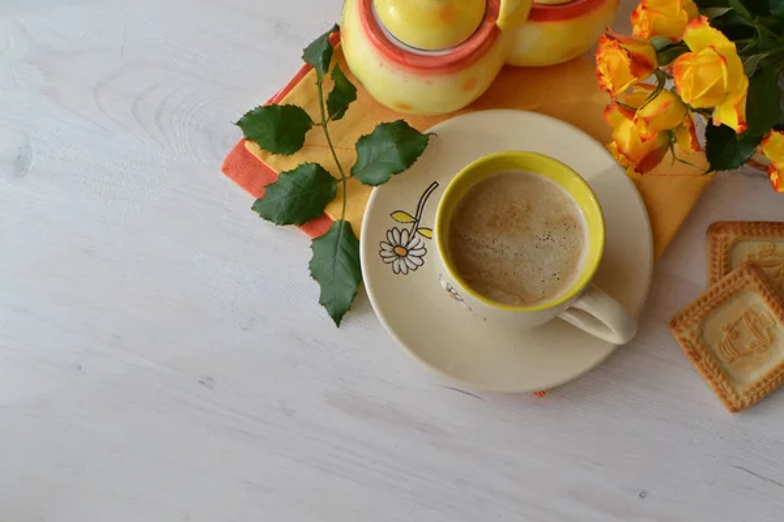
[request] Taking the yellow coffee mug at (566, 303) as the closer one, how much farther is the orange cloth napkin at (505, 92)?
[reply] Approximately 3.4 inches.
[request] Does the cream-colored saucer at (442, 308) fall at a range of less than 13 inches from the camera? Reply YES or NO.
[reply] NO.
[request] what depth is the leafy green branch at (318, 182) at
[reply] Approximately 24.7 inches.
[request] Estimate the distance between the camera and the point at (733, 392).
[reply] Approximately 23.9 inches.
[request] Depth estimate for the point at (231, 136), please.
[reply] Approximately 26.0 inches.
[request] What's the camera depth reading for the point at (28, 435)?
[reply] Approximately 24.8 inches.
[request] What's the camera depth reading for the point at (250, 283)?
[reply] Approximately 25.2 inches.
